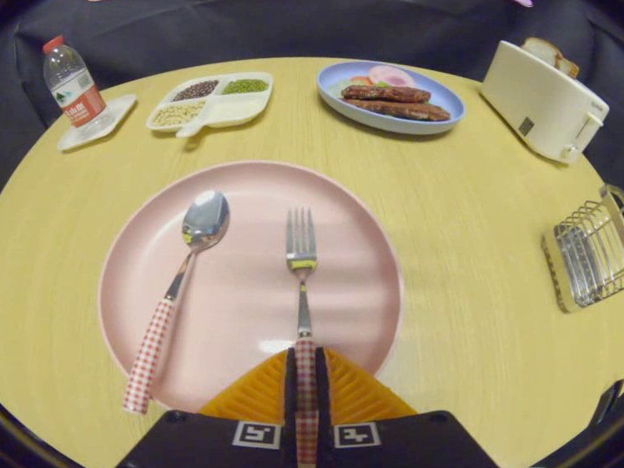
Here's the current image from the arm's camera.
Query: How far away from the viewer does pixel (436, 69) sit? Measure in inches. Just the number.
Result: 20.2
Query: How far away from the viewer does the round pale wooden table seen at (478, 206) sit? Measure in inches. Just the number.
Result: 9.4
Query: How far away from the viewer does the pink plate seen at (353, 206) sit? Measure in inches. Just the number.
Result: 7.6
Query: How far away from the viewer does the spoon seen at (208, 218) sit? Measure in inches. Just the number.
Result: 7.9
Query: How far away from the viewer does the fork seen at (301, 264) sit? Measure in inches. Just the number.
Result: 7.3
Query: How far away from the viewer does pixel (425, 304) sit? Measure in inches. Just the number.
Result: 7.2
